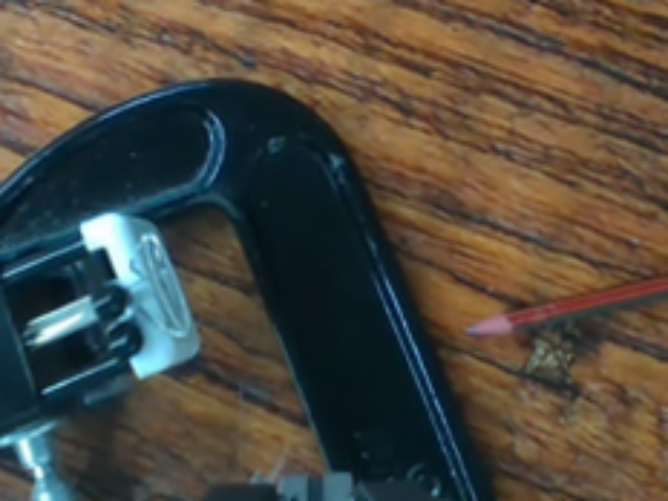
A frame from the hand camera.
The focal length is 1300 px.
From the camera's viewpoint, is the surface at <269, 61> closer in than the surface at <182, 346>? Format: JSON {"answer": false}
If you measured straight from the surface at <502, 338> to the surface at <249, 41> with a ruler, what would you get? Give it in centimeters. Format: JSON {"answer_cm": 13.1}
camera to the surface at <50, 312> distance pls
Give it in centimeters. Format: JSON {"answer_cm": 36.6}
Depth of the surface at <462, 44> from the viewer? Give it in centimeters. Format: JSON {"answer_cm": 43.7}
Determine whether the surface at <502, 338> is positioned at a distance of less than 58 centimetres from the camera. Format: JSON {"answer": true}
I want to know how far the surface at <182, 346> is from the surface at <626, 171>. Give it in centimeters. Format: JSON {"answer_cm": 16.5}
